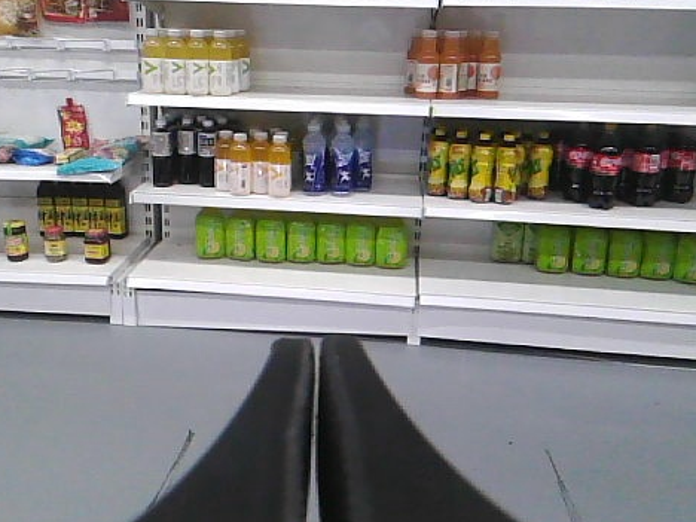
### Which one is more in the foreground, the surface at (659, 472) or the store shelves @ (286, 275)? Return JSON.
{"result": "surface at (659, 472)"}

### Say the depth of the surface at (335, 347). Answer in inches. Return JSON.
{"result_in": 4.5}

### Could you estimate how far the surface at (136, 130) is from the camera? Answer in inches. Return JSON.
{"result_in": 95.9}

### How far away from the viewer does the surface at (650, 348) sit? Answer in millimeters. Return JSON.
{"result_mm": 2157}

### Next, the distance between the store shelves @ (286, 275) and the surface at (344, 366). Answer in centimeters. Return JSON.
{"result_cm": 215.6}

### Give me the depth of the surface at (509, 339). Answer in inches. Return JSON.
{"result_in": 85.7}

